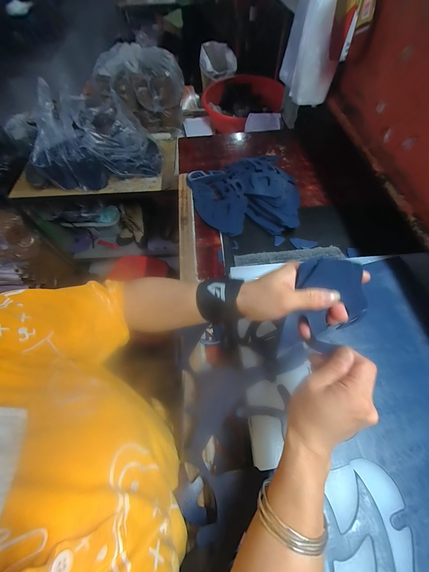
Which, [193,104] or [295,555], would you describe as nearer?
[295,555]

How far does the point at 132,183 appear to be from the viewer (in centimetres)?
97.2

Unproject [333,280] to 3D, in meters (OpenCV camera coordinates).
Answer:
(0.122, -0.006, 0.221)

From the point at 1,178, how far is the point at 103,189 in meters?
0.504

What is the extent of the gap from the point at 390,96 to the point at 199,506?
30.47 inches

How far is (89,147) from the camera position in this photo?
84.0cm

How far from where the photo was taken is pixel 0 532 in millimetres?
123

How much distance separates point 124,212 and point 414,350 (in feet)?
4.418

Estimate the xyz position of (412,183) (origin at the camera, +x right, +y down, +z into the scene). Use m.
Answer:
(0.359, -0.186, 0.389)

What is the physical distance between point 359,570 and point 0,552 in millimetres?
349

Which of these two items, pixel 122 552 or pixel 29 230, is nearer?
pixel 122 552

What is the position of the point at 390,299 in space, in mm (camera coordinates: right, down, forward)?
(317, 24, 386)

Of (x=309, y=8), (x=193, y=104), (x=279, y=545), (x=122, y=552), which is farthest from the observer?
(x=193, y=104)

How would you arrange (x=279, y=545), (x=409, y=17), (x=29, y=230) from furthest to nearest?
(x=29, y=230) → (x=409, y=17) → (x=279, y=545)

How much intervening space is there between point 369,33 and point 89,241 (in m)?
1.480

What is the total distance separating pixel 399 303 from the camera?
1.258 ft

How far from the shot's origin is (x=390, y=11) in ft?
1.345

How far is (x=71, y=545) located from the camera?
0.144 meters

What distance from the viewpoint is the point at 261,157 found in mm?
614

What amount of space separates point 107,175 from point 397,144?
38.75 inches

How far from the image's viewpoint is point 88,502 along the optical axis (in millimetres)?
159

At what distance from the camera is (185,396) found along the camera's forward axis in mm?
334

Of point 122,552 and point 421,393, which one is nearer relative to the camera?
point 122,552
